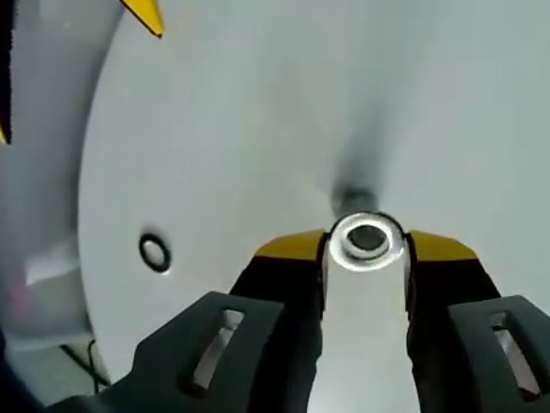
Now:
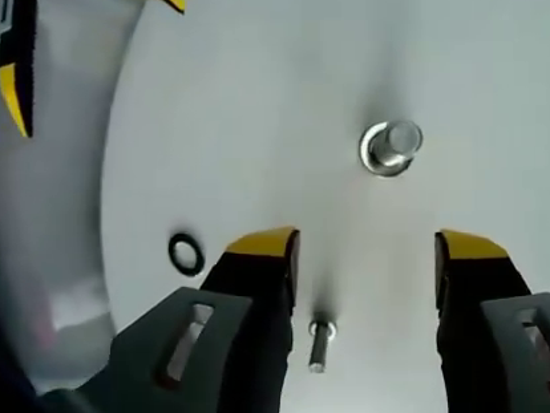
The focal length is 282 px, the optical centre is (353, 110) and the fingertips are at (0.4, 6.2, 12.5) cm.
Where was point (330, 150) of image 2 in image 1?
[305, 175]
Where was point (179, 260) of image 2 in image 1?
[149, 257]
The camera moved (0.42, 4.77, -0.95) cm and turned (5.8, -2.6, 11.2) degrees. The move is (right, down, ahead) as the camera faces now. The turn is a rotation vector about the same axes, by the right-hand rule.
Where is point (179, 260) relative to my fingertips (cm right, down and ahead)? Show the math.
Same point in image 1: (149, 257)
Lens distortion: too large to triangulate
Estimated depth: about 16.6 cm
Right of the camera: about -13.6 cm
Down from the camera: about 11.7 cm
Offset = (right, down, depth) - fingertips = (-13.6, 11.7, 16.6) - (0.4, 6.2, 12.5) = (-14.0, 5.5, 4.1) cm
Between the fingers? no
